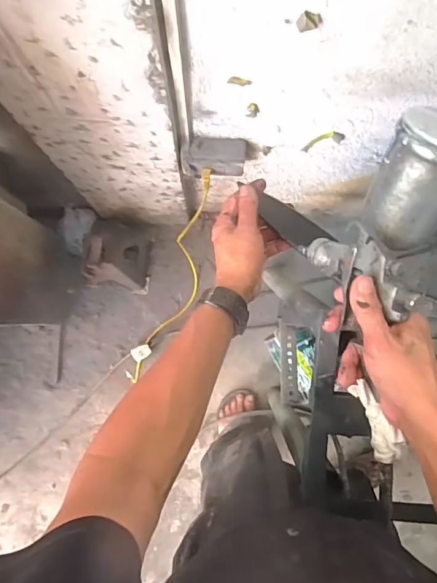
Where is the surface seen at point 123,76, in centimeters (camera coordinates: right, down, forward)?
(-12.2, -27.9, 57.8)

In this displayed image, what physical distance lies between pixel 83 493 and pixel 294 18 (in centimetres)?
53.4

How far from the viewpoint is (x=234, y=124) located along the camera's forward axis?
77.0 cm

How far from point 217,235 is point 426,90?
16.21 inches

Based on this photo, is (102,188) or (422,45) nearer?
(422,45)

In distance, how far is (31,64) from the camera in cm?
55.8

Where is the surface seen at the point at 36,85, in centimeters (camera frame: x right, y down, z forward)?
(-24.5, -27.8, 60.8)

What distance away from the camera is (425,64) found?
57.5 centimetres

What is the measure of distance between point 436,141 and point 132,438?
0.332m

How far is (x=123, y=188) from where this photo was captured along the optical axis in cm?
99.6

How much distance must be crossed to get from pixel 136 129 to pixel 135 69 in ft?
0.568

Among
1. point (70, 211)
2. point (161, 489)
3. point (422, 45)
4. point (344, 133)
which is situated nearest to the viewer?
point (161, 489)

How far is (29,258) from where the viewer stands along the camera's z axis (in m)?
1.007

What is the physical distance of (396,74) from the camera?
0.600m

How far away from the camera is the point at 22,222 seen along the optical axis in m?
0.965

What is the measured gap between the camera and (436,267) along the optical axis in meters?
1.309

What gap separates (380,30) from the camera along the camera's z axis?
1.700 ft

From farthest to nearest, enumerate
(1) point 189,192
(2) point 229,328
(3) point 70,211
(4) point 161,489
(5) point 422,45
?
1. (3) point 70,211
2. (1) point 189,192
3. (5) point 422,45
4. (2) point 229,328
5. (4) point 161,489

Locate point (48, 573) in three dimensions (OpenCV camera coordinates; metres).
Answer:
(-0.088, 0.147, 0.226)

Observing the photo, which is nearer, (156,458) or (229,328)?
(156,458)

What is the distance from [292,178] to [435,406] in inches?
31.42

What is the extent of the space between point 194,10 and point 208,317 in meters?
0.357

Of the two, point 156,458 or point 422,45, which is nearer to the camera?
point 156,458
